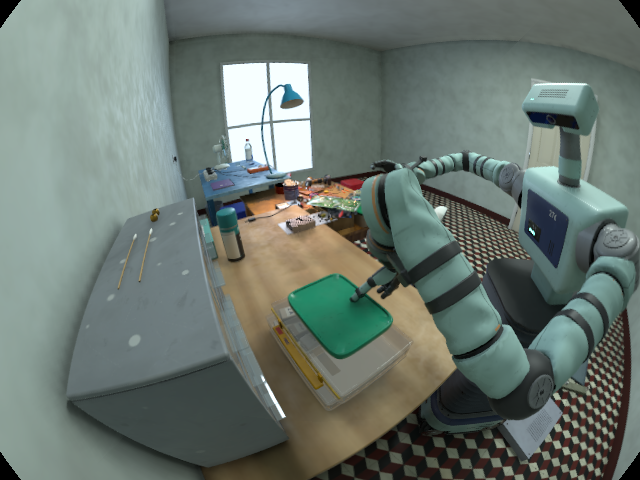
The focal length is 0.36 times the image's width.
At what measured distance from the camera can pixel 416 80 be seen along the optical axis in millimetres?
2993

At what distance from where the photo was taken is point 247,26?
6.451 ft

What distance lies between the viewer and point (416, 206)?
23.4 cm

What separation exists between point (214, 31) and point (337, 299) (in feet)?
11.325

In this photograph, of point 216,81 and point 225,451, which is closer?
point 225,451

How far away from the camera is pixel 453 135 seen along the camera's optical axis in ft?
9.419

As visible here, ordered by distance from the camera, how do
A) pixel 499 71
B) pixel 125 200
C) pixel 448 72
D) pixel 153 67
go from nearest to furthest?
pixel 125 200 → pixel 153 67 → pixel 499 71 → pixel 448 72

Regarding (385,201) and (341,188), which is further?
(341,188)

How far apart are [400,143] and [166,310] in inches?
174.12

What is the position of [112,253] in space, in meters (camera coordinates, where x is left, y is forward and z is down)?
(0.310, 0.247, 0.020)

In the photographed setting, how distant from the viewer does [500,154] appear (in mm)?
2321

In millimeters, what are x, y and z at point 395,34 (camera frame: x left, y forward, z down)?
(-1121, 2339, -3052)

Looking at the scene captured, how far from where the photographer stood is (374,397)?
0.350 m

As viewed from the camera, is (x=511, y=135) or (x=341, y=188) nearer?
(x=341, y=188)

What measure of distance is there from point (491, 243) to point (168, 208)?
9.437ft

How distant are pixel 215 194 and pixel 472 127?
3.371 meters

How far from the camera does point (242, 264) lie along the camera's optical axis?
2.405ft

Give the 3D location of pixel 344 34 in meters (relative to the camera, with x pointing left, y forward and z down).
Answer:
(-0.373, 2.526, -3.130)

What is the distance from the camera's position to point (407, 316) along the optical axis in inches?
20.40

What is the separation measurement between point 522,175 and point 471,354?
0.599 meters

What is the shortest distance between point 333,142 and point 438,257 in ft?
12.811

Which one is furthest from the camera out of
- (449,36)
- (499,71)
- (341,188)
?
(449,36)

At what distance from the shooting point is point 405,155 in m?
3.844
